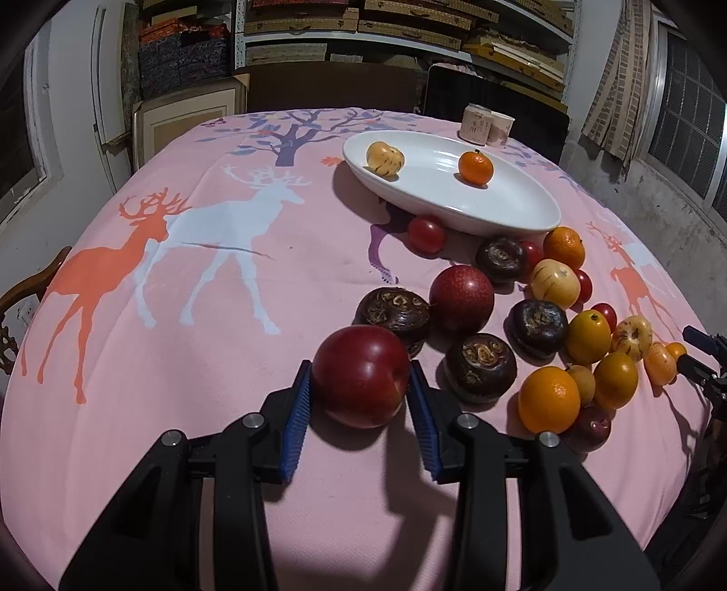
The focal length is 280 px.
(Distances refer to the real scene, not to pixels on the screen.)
[request] I'm wondering how far the spot at pixel (398, 468) is from the spot at pixel (253, 116).
[reply] Around 69.4 centimeters.
[request] What distance separates the spot at pixel (340, 399) from the camera?
[reply] Close to 9.5 centimeters.
[request] Tell me the distance from the viewpoint to the spot at pixel (398, 468).
[reply] It's about 10.4 centimeters away.
[request] Can you tell how far the spot at pixel (521, 373) is from the camera?
[reply] 14.4 centimeters, roughly.
[request] how far away is the spot at pixel (405, 75) from the camera in this shot
[reply] It's roughly 104.0 centimeters from the lens.
[request] If you measured from the camera, would the spot at pixel (413, 477) or the spot at pixel (253, 116) be closer?
[reply] It looks like the spot at pixel (413, 477) is nearer.
[request] Find the distance between the spot at pixel (476, 491) and the camera.
[reply] The spot at pixel (476, 491) sits about 5.1 centimeters away.
